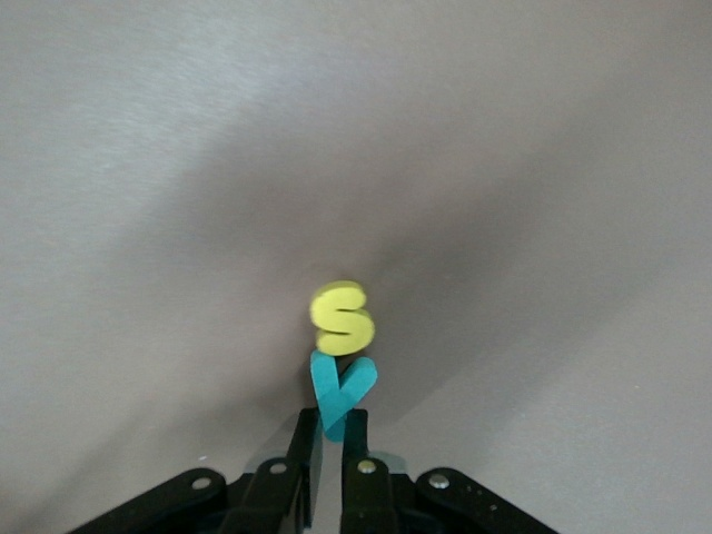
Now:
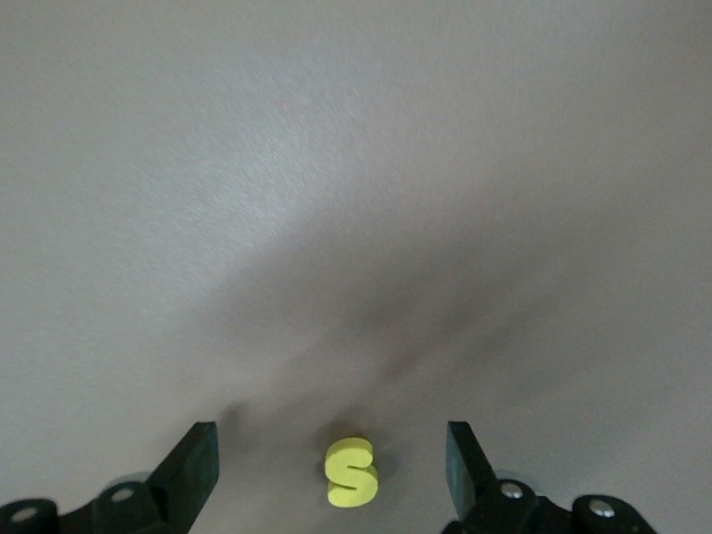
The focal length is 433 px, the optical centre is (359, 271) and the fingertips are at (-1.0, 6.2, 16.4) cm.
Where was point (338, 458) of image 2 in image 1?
[325, 301]
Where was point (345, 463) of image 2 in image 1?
[333, 306]
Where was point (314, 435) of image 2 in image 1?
[294, 281]
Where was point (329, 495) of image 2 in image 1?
[321, 344]
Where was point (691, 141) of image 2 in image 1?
out of view
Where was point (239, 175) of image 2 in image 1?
out of view
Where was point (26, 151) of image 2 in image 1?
out of view
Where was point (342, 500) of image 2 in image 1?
[335, 347]
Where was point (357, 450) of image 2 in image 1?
[346, 289]
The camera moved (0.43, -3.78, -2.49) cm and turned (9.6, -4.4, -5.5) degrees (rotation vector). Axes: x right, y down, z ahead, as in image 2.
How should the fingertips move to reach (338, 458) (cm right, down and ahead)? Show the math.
Same point in image 1: (325, 301)
Lens distortion: small
With the camera's turn undone = (325, 301) rotated by (-9.6, 4.4, 5.5) degrees = (352, 373)
Shift in y = 373 - 458 = -85 px
Pixels from centre = 373 - 271 = 102 px
Depth = (focal length * move down - pixels from centre * move ahead) / shift = (433 * (-3.78) - 102 * (-2.49)) / (-85) = (-1636.74 - (-253.98)) / (-85) = -1382.76 / (-85) = 16.3 cm
Right of the camera = (x - centre x) * depth / focal length = (338 - 359) * 16.3 / 433 = -0.8 cm
Down from the camera = (y - centre y) * depth / focal length = (458 - 271) * 16.3 / 433 = 7.0 cm
Offset = (right, down, depth) - fingertips = (-0.8, 7.0, 16.3) - (-1.0, 6.2, 16.4) = (0.2, 0.8, -0.1) cm
Between the fingers? yes
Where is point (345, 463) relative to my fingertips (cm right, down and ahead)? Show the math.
Same point in image 1: (333, 306)
Lens distortion: small
With the camera's turn undone = (333, 306) rotated by (-9.6, 4.4, 5.5) degrees = (359, 379)
Shift in y = 379 - 463 = -84 px
Pixels from centre = 379 - 271 = 108 px
Depth = (focal length * move down - pixels from centre * move ahead) / shift = (433 * (-3.78) - 108 * (-2.49)) / (-84) = (-1636.74 - (-268.92)) / (-84) = -1367.82 / (-84) = 16.3 cm
Right of the camera = (x - centre x) * depth / focal length = (345 - 359) * 16.3 / 433 = -0.5 cm
Down from the camera = (y - centre y) * depth / focal length = (463 - 271) * 16.3 / 433 = 7.2 cm
Offset = (right, down, depth) - fingertips = (-0.5, 7.2, 16.3) - (-1.0, 6.2, 16.4) = (0.5, 1.0, -0.1) cm
Between the fingers? maybe
